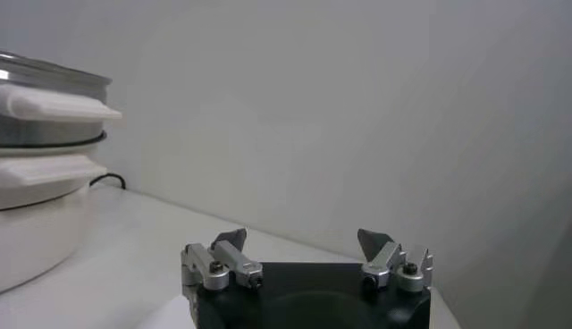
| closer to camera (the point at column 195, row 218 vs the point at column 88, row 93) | point at column 88, row 93 |
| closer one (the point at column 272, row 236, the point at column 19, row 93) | point at column 19, row 93 |
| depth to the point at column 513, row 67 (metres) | 0.45 |
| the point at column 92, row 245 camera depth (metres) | 0.39 |
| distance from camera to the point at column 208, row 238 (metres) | 0.49 |
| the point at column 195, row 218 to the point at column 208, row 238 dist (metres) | 0.08 |
